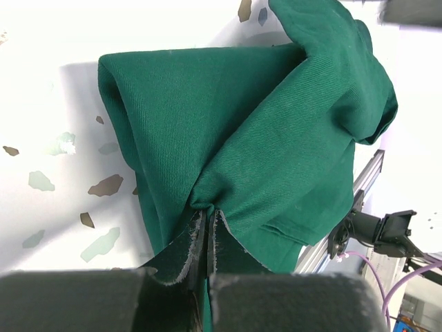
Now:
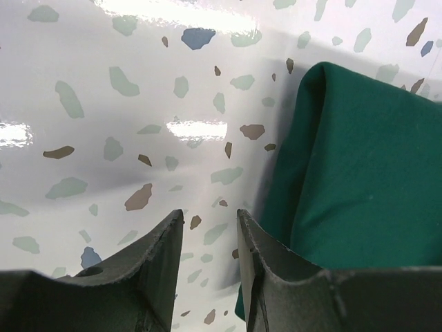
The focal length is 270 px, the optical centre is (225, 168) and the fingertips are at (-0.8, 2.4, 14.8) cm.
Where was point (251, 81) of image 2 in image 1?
[72, 139]
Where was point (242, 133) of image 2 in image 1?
[95, 195]
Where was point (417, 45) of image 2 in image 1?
[252, 17]
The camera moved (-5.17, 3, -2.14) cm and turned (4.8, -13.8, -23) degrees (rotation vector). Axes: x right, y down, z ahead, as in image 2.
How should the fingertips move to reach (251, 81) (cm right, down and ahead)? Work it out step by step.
In image 1: (72, 139)
Lens distortion: small
Without the rotation = (72, 139) rotated by (-4.8, 13.8, 23) degrees = (165, 123)
Parallax in x = 165 − 251 = -86 px
Pixels from centre = 165 − 225 = -60 px
Depth = (focal length × move right − pixels from centre × move ahead) / parallax = (270 × (-5.17) − (-60) × (-2.14)) / (-86) = (-1395.9 − 128.4) / (-86) = -1524.3 / (-86) = 17.7 cm
Right of the camera = (x − centre x) × depth / focal length = (251 − 225) × 17.7 / 270 = 1.7 cm
Down from the camera = (y − centre y) × depth / focal length = (81 − 168) × 17.7 / 270 = -5.7 cm
Offset = (right, down, depth) − fingertips = (1.7, -5.7, 17.7) − (-0.8, 2.4, 14.8) = (2.5, -8.1, 2.9) cm
Between the fingers? no
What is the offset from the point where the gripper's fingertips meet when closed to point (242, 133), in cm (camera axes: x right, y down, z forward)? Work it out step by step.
In image 1: (95, 195)
Lens distortion: small
Without the rotation = (95, 195) rotated by (-4.8, 13.8, 23) degrees = (162, 178)
Parallax in x = 162 − 242 = -80 px
Pixels from centre = 162 − 225 = -63 px
Depth = (focal length × move right − pixels from centre × move ahead) / parallax = (270 × (-5.17) − (-63) × (-2.14)) / (-80) = (-1395.9 − 134.82) / (-80) = -1530.72 / (-80) = 19.1 cm
Right of the camera = (x − centre x) × depth / focal length = (242 − 225) × 19.1 / 270 = 1.2 cm
Down from the camera = (y − centre y) × depth / focal length = (133 − 168) × 19.1 / 270 = -2.5 cm
Offset = (right, down, depth) − fingertips = (1.2, -2.5, 19.1) − (-0.8, 2.4, 14.8) = (2.0, -4.9, 4.3) cm
Between the fingers? no
